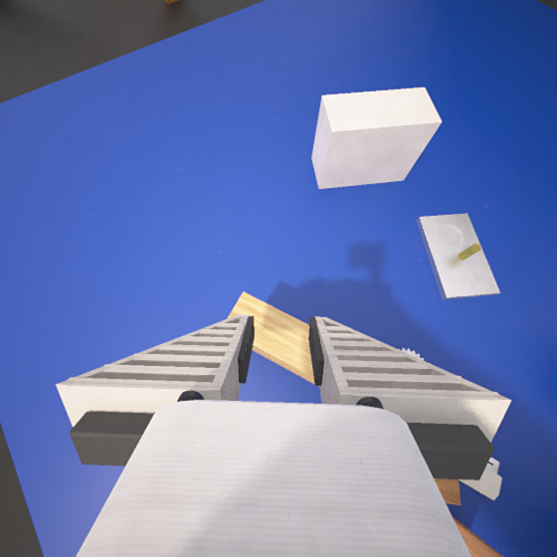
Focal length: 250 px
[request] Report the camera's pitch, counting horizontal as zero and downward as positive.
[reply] 69 degrees
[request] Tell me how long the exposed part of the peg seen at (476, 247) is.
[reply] 0.024 meters
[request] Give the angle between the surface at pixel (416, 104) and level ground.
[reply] 0 degrees
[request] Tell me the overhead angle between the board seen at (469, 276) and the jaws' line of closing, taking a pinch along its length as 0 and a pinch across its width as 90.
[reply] 83 degrees
